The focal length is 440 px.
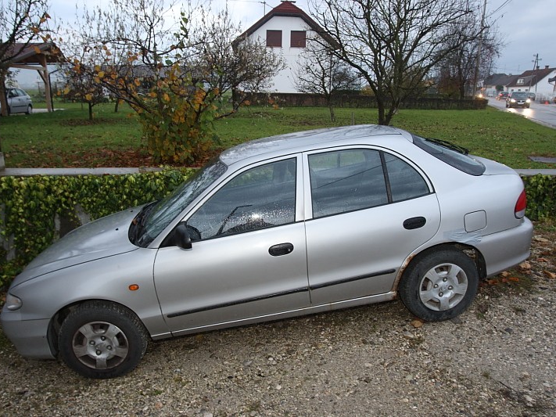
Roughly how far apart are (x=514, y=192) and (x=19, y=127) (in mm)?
18007

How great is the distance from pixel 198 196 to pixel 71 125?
16.5 m

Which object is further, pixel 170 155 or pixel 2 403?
pixel 170 155

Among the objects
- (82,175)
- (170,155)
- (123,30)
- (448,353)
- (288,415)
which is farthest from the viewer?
(123,30)

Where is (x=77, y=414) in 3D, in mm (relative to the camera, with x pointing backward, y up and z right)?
(-3005, -1405, -1368)

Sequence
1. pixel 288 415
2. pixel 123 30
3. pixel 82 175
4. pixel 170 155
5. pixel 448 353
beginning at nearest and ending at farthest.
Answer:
pixel 288 415, pixel 448 353, pixel 82 175, pixel 170 155, pixel 123 30

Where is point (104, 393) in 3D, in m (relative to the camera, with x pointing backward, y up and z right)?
(-3.19, -1.35, -1.26)

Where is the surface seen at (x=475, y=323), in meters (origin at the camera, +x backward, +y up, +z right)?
(-3.76, -0.99, 1.70)

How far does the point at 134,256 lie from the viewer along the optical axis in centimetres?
326

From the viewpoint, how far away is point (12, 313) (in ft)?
10.9

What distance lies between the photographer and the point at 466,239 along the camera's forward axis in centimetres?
358

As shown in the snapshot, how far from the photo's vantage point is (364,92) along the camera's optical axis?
32.7m

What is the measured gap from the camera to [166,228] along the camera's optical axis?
331 centimetres

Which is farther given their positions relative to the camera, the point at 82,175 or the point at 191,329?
the point at 82,175

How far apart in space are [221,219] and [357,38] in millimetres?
7809

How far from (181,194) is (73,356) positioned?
1506 mm

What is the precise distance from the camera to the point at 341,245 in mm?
3364

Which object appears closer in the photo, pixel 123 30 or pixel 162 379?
pixel 162 379

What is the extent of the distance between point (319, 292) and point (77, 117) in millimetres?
20456

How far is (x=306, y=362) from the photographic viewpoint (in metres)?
3.40

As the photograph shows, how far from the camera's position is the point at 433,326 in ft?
12.3

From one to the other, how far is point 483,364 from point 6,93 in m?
25.6

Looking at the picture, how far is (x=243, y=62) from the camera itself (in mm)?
13108
